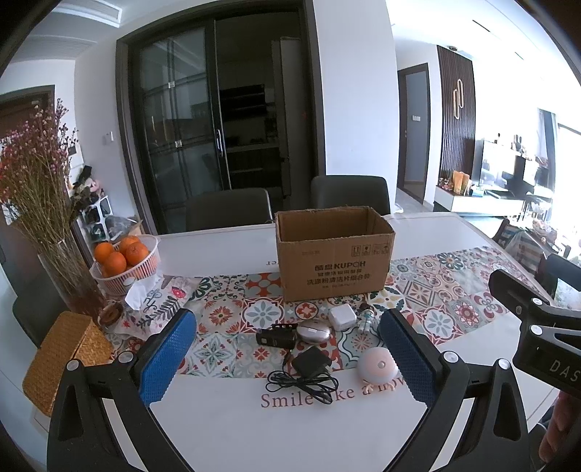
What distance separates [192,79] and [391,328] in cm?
186.0

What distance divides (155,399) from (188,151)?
1809 millimetres

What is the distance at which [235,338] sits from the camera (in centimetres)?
40.1

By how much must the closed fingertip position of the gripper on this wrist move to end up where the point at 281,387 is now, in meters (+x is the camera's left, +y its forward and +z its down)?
(0.009, 0.165, 0.181)

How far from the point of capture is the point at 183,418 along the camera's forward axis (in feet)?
0.823

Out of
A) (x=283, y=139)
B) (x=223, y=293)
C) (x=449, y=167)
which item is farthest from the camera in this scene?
(x=449, y=167)

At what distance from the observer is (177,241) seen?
2.530 ft

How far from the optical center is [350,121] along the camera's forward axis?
4.432ft

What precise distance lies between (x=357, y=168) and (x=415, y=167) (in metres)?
2.444

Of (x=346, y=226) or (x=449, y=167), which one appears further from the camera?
(x=449, y=167)

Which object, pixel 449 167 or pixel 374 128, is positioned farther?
pixel 449 167

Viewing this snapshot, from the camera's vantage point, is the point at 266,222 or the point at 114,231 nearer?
the point at 266,222

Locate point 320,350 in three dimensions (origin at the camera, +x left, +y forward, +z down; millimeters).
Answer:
(-55, 342, 174)

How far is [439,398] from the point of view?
44 millimetres

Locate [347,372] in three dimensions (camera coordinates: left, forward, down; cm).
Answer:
(-10.0, 32.3, 21.0)

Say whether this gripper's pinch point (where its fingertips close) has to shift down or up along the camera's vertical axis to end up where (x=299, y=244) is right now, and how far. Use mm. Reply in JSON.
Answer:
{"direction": "up", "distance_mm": 40}

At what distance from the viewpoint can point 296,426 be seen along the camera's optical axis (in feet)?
0.818

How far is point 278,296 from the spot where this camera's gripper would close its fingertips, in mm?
378

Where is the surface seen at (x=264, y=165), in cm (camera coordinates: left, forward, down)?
(35.4, 321.8, -122.9)

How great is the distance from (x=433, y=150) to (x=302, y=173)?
6.594 ft

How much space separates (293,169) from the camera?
5.702 feet

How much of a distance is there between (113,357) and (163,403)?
0.181 metres

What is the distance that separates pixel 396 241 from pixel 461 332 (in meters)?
0.379

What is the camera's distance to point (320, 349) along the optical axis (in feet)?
1.137

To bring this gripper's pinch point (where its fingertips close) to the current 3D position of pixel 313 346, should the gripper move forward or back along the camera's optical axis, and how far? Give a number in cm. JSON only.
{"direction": "forward", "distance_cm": 21.8}

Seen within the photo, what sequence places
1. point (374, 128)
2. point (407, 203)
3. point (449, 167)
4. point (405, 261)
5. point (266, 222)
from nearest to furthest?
point (405, 261), point (266, 222), point (374, 128), point (449, 167), point (407, 203)

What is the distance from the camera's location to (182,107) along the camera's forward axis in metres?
1.316
